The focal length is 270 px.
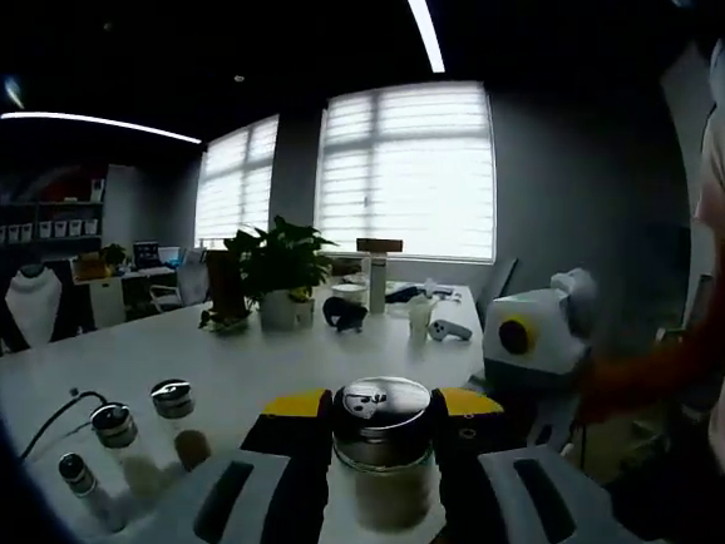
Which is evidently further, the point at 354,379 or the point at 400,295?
the point at 400,295

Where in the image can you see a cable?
(49,420)

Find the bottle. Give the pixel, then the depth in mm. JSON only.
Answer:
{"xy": [381, 459], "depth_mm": 82}

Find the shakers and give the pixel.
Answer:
(126, 434)

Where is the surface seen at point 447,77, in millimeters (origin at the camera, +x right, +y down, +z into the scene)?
(764, -1877, 1916)

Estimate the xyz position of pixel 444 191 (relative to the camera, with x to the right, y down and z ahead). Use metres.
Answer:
(0.699, -0.701, 2.117)

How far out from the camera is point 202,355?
565mm

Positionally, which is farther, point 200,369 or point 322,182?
point 322,182

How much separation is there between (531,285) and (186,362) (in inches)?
87.55

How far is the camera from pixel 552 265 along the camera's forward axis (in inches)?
67.64

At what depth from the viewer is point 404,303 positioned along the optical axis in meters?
1.216

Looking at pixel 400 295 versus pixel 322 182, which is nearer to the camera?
pixel 400 295

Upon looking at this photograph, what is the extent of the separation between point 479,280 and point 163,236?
5.138m

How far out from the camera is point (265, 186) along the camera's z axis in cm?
289.0

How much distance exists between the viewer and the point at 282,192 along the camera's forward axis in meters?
2.732

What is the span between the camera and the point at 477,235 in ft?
6.707

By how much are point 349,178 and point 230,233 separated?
183.8 centimetres

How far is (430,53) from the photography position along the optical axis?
1.469m

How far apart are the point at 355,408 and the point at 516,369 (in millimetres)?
113

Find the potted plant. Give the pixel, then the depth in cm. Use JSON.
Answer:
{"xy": [270, 271], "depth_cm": 81.6}

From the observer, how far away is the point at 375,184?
2.363 m
